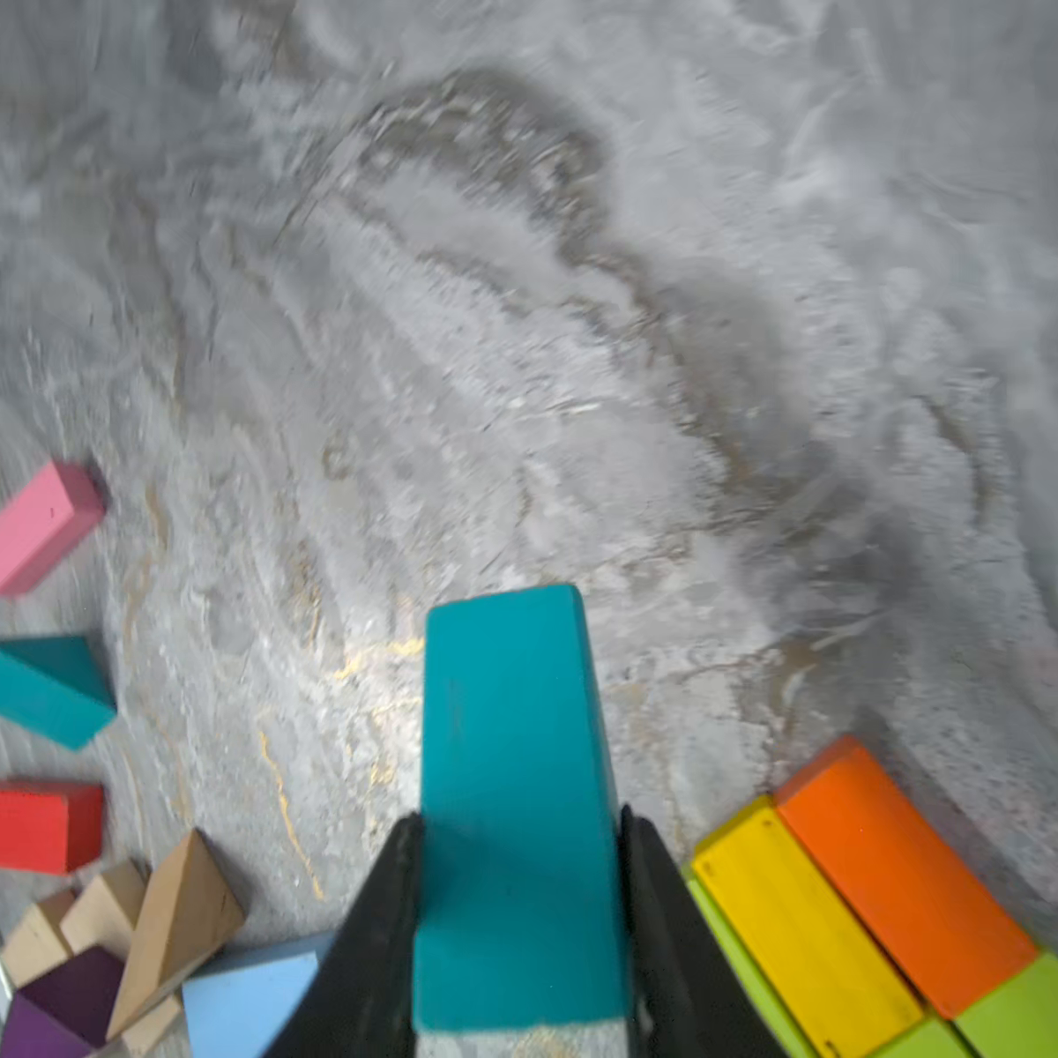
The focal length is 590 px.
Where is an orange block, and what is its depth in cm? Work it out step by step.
Pixel: (921, 901)
Edges: (860, 915), (944, 842)
Size in the image = sqrt((944 - 860)**2 + (915 - 842)**2) = 111 px
Actual size ~ 2.9 cm
Distance = focal length * actual size / size in the image = 590 * 2.9 / 111 = 15.4 cm
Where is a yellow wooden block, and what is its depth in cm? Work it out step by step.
Pixel: (839, 986)
Edges: (760, 967), (844, 905)
Size in the image = sqrt((844 - 760)**2 + (967 - 905)**2) = 104 px
Actual size ~ 2.9 cm
Distance = focal length * actual size / size in the image = 590 * 2.9 / 104 = 16.5 cm
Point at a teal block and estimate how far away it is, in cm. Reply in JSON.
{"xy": [522, 916], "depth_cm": 8.0}
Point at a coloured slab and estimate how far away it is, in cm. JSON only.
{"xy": [1039, 1016], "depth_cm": 14.8}
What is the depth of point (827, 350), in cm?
19.3
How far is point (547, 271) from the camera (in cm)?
22.1
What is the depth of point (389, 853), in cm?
8.4
